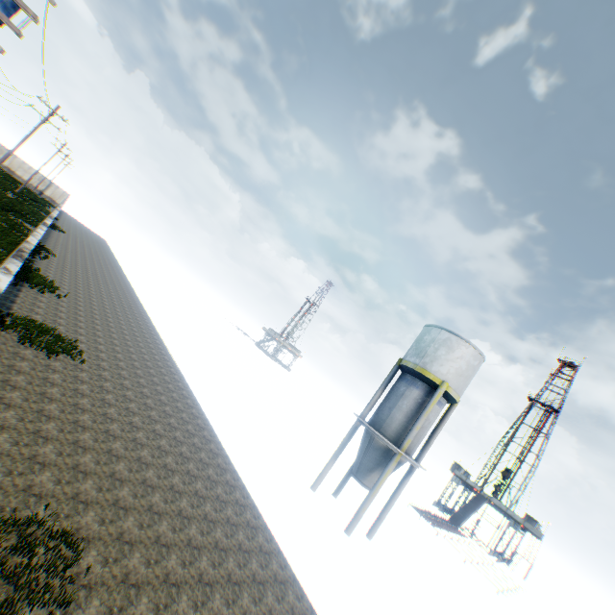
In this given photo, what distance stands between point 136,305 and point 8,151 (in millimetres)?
54271

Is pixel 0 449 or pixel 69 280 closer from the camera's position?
pixel 0 449

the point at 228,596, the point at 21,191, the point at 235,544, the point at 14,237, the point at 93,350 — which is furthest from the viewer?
the point at 21,191

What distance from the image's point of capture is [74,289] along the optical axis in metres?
21.6

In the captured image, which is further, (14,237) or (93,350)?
(14,237)

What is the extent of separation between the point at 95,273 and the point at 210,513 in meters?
30.1

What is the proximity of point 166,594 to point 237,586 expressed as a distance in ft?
7.46

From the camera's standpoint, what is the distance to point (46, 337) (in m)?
12.3

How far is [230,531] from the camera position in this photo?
391 inches

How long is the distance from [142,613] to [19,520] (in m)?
2.95

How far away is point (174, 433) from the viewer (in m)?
13.1

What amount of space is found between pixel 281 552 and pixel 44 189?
79.3 meters

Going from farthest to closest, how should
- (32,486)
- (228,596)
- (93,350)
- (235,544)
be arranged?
(93,350)
(235,544)
(228,596)
(32,486)

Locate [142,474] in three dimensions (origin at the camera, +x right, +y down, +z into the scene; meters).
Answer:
(-5.10, 5.16, 9.52)

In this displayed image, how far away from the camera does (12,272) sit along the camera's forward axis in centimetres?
556

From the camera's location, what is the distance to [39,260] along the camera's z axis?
2206cm

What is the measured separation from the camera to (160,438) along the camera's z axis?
12055 millimetres

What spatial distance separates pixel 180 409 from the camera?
15750 mm

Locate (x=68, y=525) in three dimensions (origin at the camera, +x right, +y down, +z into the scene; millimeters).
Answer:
(-4826, 4399, 6215)

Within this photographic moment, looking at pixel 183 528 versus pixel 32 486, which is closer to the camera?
pixel 32 486

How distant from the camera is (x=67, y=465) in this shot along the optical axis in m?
7.88

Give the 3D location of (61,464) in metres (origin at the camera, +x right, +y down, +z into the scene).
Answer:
(-6.21, 3.98, 7.78)

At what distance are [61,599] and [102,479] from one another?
10.9ft
